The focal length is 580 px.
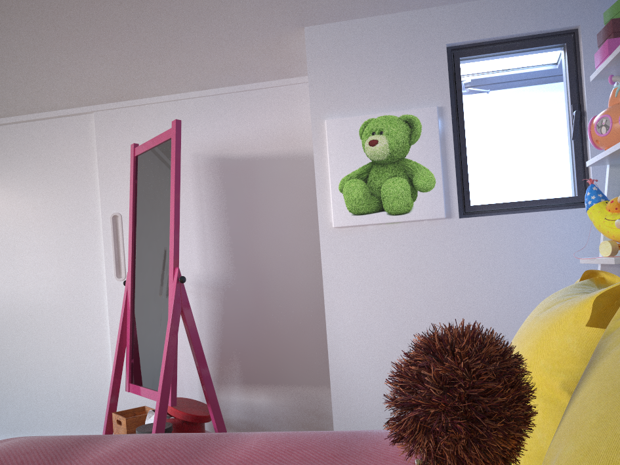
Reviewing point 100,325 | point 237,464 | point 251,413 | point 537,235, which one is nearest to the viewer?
point 237,464

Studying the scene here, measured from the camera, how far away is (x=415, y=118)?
233cm

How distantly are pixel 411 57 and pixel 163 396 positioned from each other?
1.65m

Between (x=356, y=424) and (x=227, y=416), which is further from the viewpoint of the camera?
(x=227, y=416)

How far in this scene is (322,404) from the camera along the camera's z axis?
2733 millimetres

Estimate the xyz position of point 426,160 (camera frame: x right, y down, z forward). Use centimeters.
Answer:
(46, -28, 232)

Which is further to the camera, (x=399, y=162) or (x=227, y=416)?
(x=227, y=416)

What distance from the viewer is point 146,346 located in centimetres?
247

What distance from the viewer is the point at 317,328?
2754 mm

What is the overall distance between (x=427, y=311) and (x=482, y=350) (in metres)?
1.71

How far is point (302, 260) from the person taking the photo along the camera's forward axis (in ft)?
9.13

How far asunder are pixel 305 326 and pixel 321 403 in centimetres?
37

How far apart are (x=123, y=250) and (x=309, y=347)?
1.07 meters

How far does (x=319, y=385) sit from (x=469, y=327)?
220cm

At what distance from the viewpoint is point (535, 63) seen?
7.65 feet

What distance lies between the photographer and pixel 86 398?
2.99 metres

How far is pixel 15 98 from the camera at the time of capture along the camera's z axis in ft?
9.58

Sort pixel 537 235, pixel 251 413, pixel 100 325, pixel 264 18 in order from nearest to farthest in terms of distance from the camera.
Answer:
pixel 537 235, pixel 264 18, pixel 251 413, pixel 100 325

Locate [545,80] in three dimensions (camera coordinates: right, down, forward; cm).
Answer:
(92, -59, 232)

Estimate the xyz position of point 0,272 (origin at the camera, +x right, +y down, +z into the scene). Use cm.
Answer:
(-167, 22, 311)

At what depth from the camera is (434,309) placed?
7.55 ft

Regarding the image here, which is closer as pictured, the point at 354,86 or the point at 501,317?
the point at 501,317

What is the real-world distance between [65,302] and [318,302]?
1.35m
